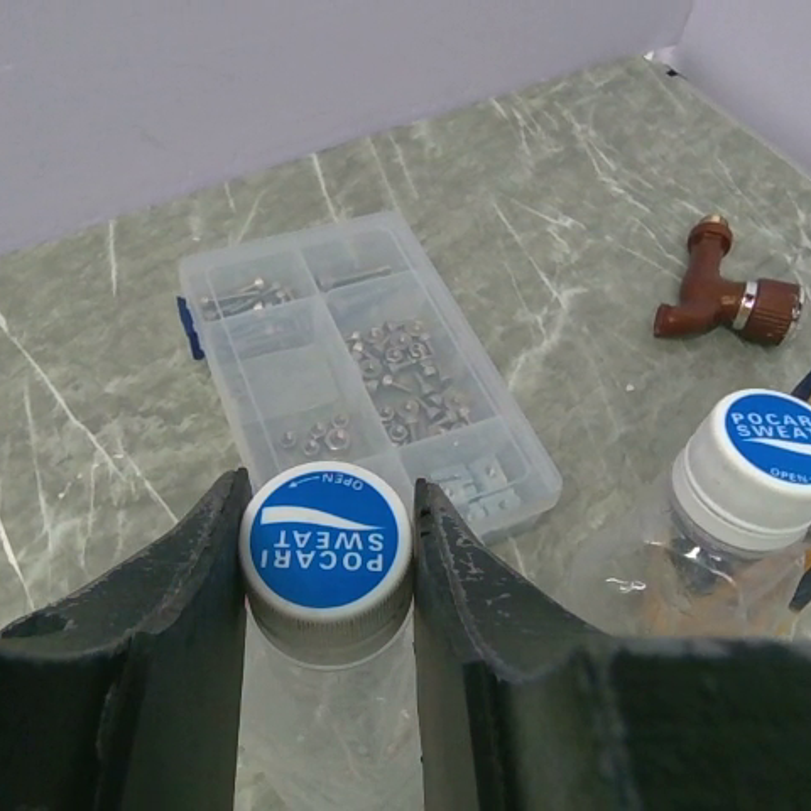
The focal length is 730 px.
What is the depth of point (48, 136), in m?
0.417
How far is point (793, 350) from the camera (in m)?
0.454
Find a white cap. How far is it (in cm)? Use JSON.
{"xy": [764, 460], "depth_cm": 15.2}
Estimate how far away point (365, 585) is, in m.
0.090
